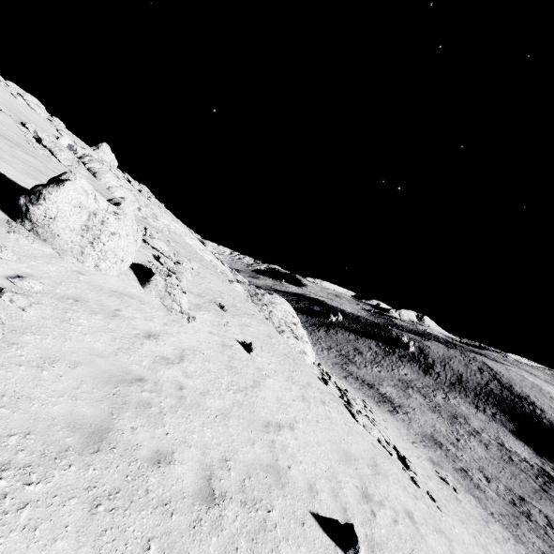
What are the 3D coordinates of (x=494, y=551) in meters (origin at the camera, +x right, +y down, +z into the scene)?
(12.51, 15.84, 16.68)

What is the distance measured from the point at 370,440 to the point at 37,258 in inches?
655

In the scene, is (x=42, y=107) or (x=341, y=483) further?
(x=42, y=107)

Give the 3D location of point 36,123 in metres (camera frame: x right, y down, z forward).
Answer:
(-16.81, -10.65, 21.38)

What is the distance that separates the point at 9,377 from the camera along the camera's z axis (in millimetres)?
4875

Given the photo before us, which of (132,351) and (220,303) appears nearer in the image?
(132,351)

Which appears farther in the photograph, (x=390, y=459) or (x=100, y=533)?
(x=390, y=459)

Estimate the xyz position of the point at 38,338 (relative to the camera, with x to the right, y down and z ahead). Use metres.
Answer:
(-4.73, 1.25, 5.94)

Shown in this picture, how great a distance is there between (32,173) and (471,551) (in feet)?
83.0

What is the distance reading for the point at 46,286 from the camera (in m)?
7.48

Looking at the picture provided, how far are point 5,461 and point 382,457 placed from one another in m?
15.3

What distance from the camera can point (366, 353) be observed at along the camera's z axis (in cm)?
7355

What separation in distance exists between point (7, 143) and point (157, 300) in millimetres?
10494

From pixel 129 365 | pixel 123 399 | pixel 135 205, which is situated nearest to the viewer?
pixel 123 399

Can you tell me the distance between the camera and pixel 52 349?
5.97 metres

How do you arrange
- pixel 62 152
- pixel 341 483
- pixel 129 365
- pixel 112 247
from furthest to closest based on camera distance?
pixel 62 152 → pixel 112 247 → pixel 341 483 → pixel 129 365

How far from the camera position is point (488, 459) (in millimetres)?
40300

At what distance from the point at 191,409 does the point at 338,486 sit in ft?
16.4

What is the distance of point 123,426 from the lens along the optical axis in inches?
216

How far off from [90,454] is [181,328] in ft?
20.2

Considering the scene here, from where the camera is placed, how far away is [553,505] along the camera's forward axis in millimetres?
32828

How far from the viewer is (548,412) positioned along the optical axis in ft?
214

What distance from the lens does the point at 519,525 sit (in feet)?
83.2
